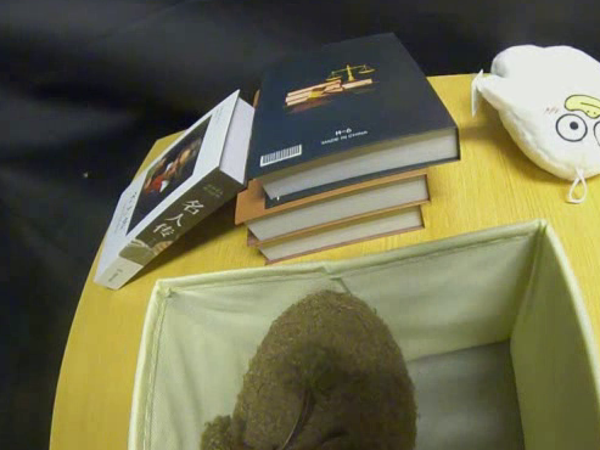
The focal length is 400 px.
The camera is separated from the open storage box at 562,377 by 13.1 cm.
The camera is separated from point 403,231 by 36.5 cm.
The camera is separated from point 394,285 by 19.1 cm.
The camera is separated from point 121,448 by 33.3 cm.
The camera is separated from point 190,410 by 18.1 cm.
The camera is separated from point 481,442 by 21.8 cm.
